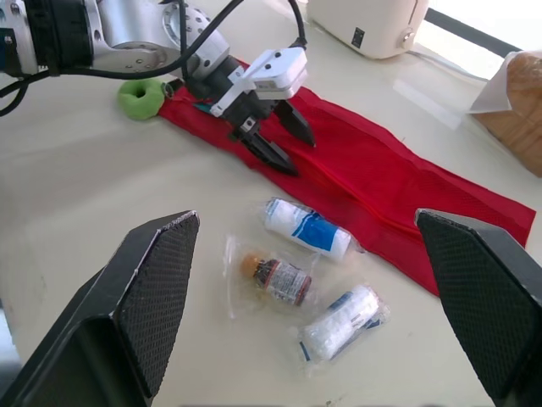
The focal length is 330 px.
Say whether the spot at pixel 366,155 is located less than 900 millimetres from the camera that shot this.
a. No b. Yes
b. Yes
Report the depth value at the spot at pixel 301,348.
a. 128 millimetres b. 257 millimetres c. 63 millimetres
b. 257 millimetres
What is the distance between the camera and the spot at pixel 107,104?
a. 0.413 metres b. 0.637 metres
a. 0.413 metres
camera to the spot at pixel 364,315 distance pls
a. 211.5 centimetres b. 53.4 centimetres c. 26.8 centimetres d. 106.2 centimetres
c. 26.8 centimetres
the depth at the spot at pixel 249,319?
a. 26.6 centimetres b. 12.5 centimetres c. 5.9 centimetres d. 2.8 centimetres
a. 26.6 centimetres
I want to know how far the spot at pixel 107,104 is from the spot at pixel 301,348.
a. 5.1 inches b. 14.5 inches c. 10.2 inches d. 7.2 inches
b. 14.5 inches
